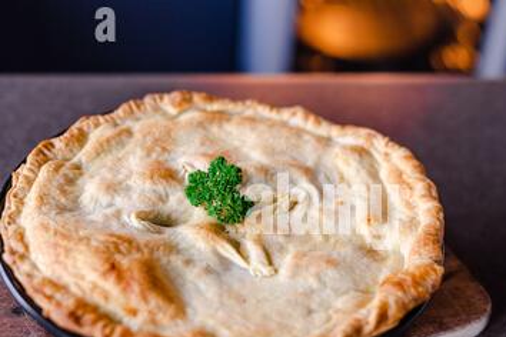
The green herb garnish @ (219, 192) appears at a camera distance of 24.2 inches.
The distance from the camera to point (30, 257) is 22.3 inches.
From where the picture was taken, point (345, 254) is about 23.8 inches away.
